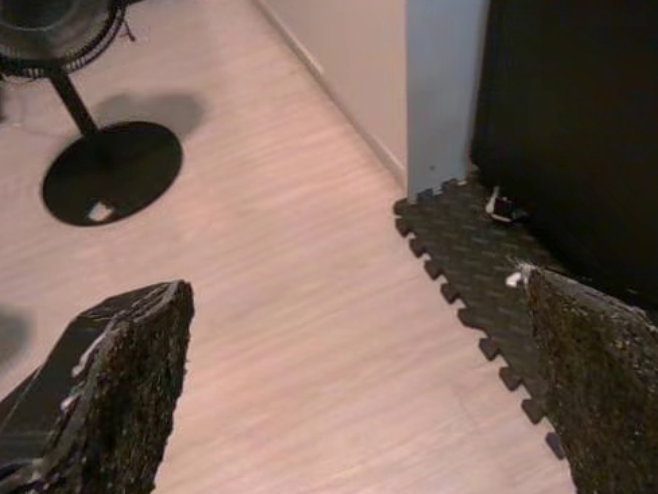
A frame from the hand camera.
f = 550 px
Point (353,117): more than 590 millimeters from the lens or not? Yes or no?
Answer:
yes
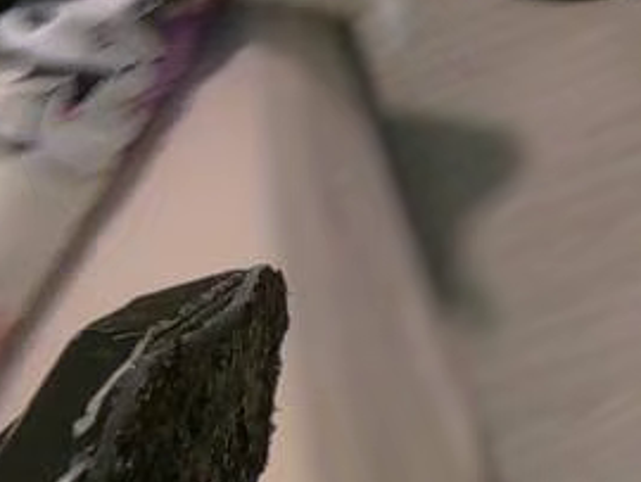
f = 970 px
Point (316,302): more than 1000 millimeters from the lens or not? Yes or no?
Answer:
no
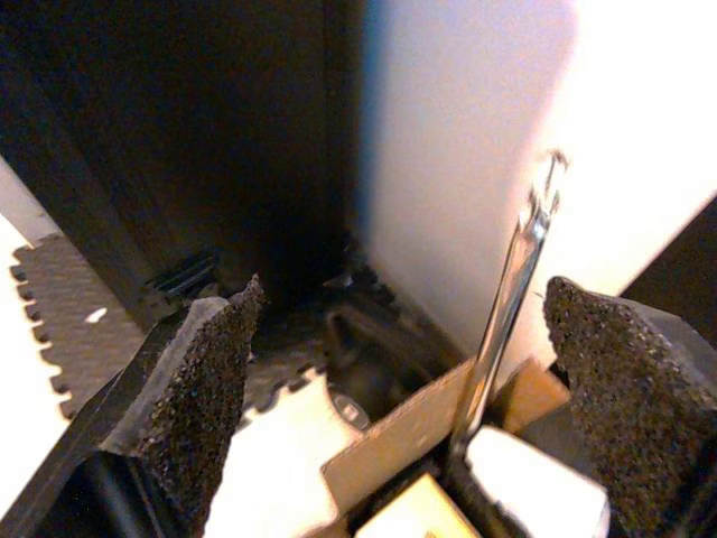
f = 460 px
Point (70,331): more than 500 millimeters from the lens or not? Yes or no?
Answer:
yes
